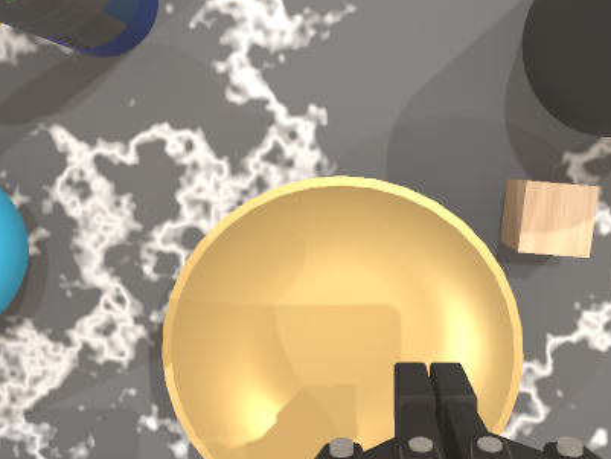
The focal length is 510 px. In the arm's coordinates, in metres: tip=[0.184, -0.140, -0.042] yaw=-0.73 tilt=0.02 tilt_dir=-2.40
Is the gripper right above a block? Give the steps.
Block: pixel (549, 217)
Spot straight below the gripper: (412, 333)
Offset right in the image ≈ 0.044 m
Offset up in the image ≈ 0.047 m
Image right, in the arm's axes = (cos(yaw), sin(yaw)) = (cos(-0.73), sin(-0.73)) = (0.745, -0.667)
Image up, in the arm's axes = (-sin(yaw), cos(yaw)) = (0.667, 0.745)
Move = offset right * image right + offset up * image up = 0.044 * (0.745, -0.667) + 0.047 * (0.667, 0.745) = (0.064, 0.006) m
Goal = tip + move = (0.184, -0.140) + (0.064, 0.006) = (0.248, -0.134) m
Length of the move = sqrt(0.064^2 + 0.006^2) = 0.064 m
Lined up (within 0.02 m)? 0.064 >= 0.02, so no
